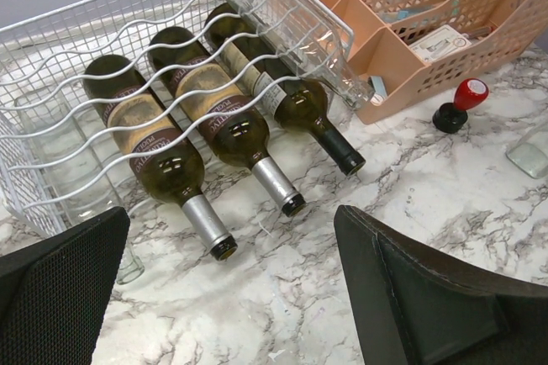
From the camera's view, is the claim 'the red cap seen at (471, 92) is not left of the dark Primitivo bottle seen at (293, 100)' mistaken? no
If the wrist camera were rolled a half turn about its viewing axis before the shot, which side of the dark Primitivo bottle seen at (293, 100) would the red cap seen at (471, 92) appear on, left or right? left
